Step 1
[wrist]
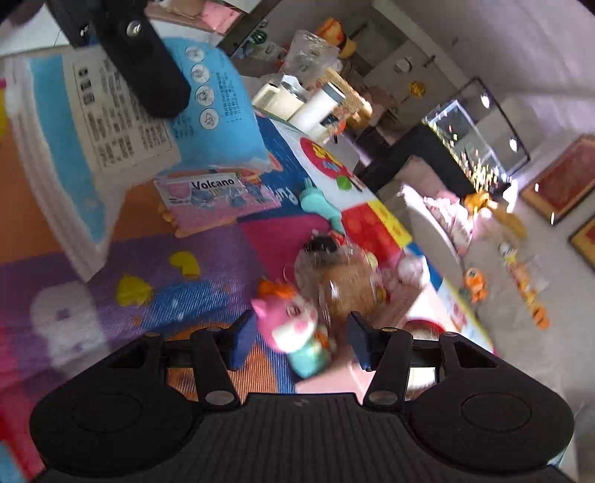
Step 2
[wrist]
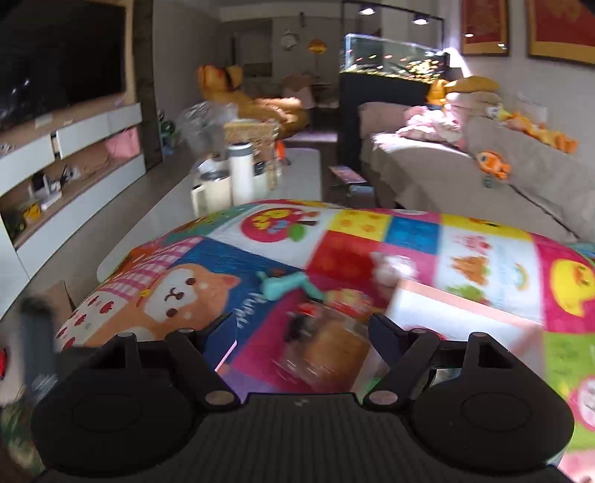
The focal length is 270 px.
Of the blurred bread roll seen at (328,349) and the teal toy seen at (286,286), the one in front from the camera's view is the blurred bread roll.
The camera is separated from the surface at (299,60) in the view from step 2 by 429 cm.
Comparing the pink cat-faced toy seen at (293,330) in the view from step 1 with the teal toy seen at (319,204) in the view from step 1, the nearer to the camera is the pink cat-faced toy.
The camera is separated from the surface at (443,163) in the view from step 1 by 202 cm.
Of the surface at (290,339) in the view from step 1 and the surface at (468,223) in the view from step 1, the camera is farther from the surface at (468,223) in the view from step 1.
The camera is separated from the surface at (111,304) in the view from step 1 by 12 cm.
